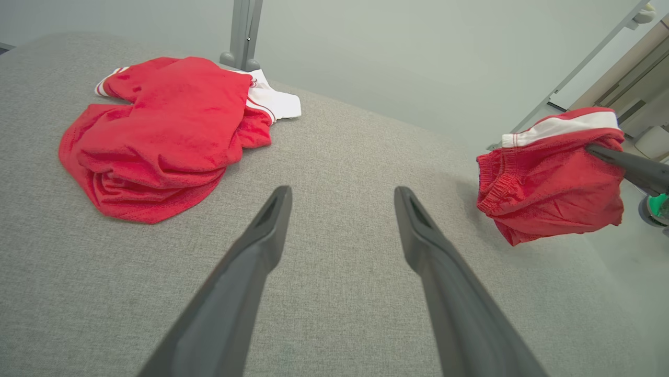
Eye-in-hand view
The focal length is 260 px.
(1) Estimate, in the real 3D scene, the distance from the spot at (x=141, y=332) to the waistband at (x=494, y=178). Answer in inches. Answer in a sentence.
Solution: From the spot at (x=141, y=332) to the waistband at (x=494, y=178) it is 16.4 in.
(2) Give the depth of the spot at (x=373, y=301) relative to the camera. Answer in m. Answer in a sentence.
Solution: In this image, the depth of the spot at (x=373, y=301) is roughly 0.246 m.
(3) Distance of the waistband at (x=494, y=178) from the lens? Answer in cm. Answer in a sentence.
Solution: In this image, the depth of the waistband at (x=494, y=178) is roughly 34.9 cm.
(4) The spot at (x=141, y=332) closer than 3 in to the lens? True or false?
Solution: False
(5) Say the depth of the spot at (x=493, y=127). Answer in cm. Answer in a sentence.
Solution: The estimated depth of the spot at (x=493, y=127) from the camera is 91.4 cm.
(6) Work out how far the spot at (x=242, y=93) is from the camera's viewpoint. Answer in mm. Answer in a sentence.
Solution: The distance from the camera to the spot at (x=242, y=93) is 303 mm.
